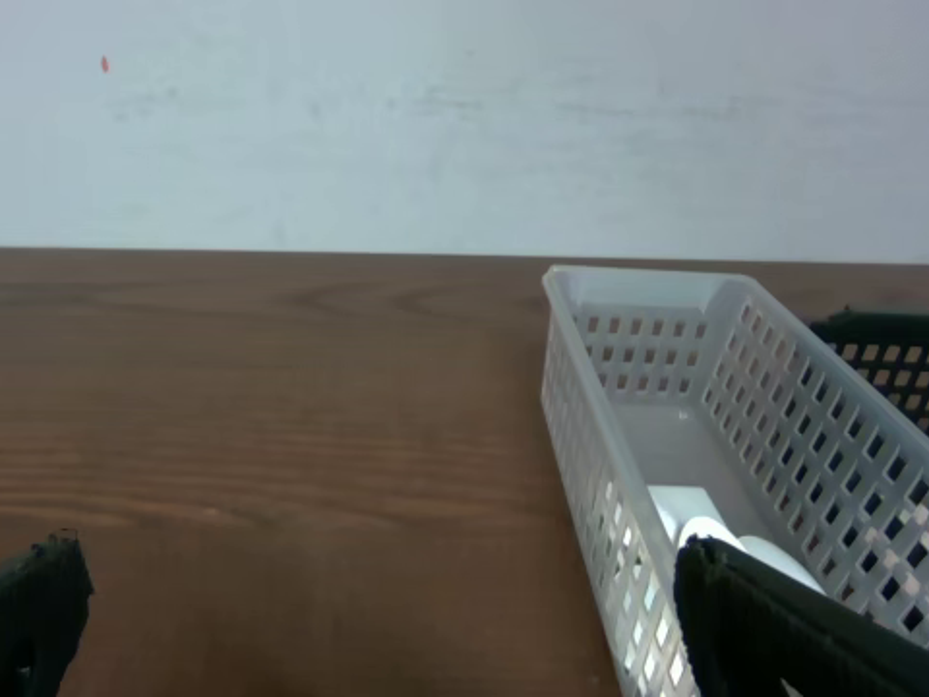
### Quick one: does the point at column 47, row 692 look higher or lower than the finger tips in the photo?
Lower.

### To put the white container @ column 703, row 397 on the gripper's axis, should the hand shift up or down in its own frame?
Down.

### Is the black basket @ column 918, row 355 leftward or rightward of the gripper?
Right.

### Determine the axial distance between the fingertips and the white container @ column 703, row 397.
11.0 inches.

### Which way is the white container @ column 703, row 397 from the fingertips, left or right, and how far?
Right 8.4 inches.

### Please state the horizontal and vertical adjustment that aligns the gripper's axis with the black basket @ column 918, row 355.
Right 12.2 inches / down 3.4 inches.

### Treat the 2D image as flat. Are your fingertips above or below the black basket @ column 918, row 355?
Below.

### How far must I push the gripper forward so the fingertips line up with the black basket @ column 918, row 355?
9.7 inches.

